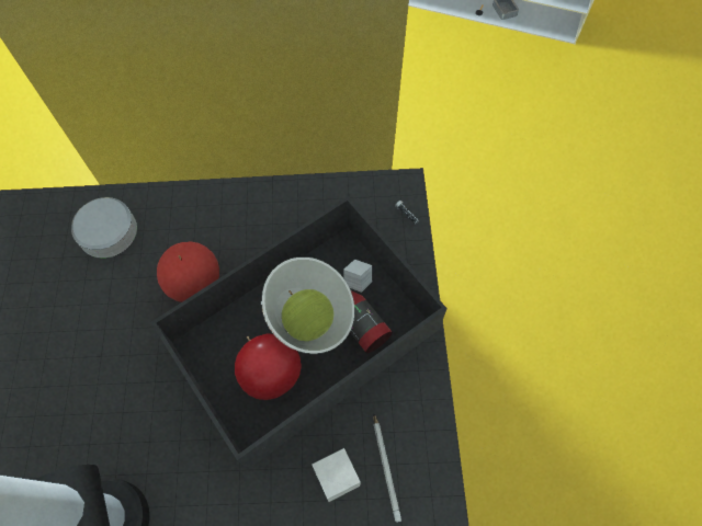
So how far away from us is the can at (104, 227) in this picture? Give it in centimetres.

It's 83.2 cm away.

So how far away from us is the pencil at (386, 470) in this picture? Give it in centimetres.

It's 71.8 cm away.

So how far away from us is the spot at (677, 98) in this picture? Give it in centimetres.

It's 215.1 cm away.

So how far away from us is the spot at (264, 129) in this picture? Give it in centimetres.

It's 134.6 cm away.

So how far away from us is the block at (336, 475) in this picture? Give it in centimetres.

It's 68.3 cm away.

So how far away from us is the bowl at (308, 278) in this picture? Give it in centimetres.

It's 76.9 cm away.

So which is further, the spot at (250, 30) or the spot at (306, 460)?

The spot at (250, 30) is farther.

